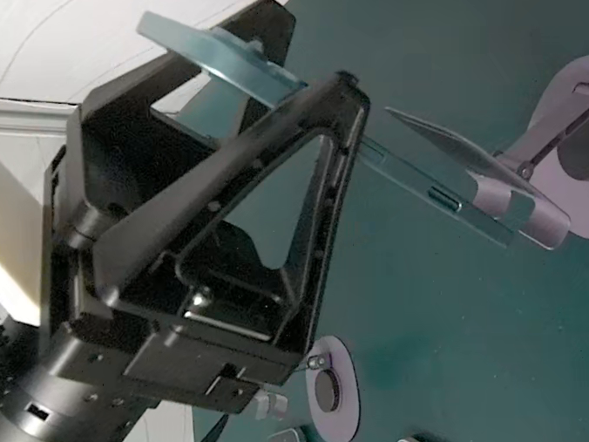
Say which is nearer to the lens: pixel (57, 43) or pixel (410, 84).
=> pixel (410, 84)
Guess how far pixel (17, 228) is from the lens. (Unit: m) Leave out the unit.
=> 0.19
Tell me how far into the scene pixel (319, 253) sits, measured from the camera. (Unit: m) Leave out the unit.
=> 0.18
